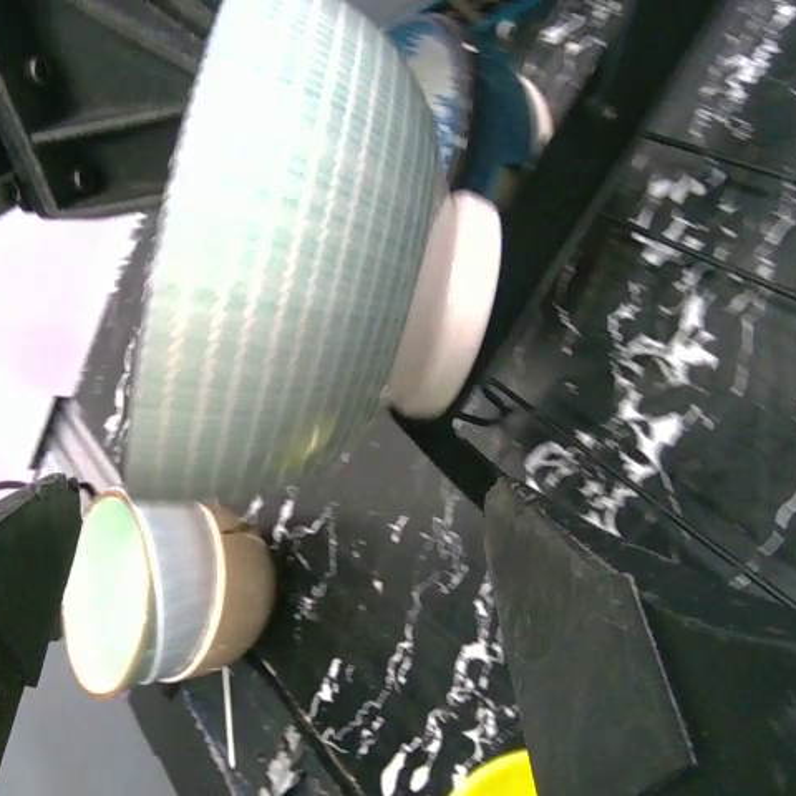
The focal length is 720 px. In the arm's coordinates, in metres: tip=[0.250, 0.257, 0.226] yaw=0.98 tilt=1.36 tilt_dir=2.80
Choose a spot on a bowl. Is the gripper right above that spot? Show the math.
Bowl: pixel (305, 203)
Spot straight below the gripper: (703, 573)
Offset right in the image ≈ 0.049 m (measured in the arm's xy plane; from this camera angle, the point appears left of the landing spot)
Offset up in the image ≈ 0.028 m
Image right, in the arm's axes = (cos(yaw), sin(yaw)) = (cos(0.98), sin(0.98)) = (0.557, 0.830)
Image up, in the arm's axes = (-sin(yaw), cos(yaw)) = (-0.830, 0.557)
Move = offset right · image right + offset up · image up = 0.049 · (0.557, 0.830) + 0.028 · (-0.830, 0.557) = (0.004, 0.056) m
Target = tip + move = (0.250, 0.257) + (0.004, 0.056) = (0.254, 0.313) m
Distance to move = √(0.004² + 0.056²) = 0.056 m
Lined up (within 0.02 m)? 0.056 ≥ 0.02, so no
